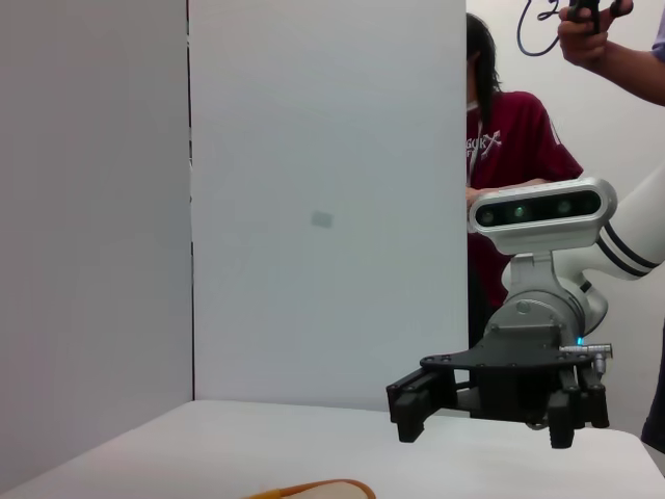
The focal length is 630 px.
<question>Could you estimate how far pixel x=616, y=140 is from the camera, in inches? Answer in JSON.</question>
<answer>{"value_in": 66.2}</answer>
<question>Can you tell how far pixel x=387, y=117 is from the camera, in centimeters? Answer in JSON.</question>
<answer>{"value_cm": 86.9}</answer>
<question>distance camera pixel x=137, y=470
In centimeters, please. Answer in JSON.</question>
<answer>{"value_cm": 68.4}</answer>
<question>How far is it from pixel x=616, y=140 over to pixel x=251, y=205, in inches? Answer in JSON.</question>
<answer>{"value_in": 46.1}</answer>
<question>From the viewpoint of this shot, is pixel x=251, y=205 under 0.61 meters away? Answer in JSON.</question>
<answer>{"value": false}</answer>
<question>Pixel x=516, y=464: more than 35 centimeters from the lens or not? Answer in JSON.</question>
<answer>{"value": true}</answer>
